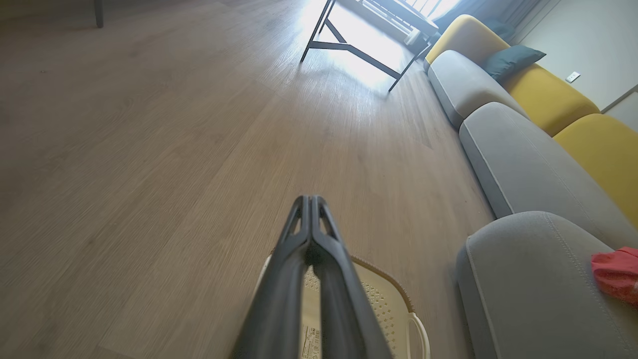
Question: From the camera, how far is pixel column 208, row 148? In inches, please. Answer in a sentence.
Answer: From the viewpoint of this photo, pixel column 208, row 148 is 26.6 in away.

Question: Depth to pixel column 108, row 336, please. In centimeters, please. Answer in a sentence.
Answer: From the viewpoint of this photo, pixel column 108, row 336 is 35.7 cm away.

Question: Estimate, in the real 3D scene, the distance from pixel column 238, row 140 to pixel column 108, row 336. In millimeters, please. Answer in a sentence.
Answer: The vector from pixel column 238, row 140 to pixel column 108, row 336 has a length of 531 mm.

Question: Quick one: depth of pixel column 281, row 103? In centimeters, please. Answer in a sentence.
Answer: The z-distance from the camera to pixel column 281, row 103 is 99.1 cm.

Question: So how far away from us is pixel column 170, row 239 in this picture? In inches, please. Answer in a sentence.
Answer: The camera is separated from pixel column 170, row 239 by 19.1 in.

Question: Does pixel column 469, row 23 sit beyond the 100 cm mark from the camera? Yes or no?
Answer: Yes.

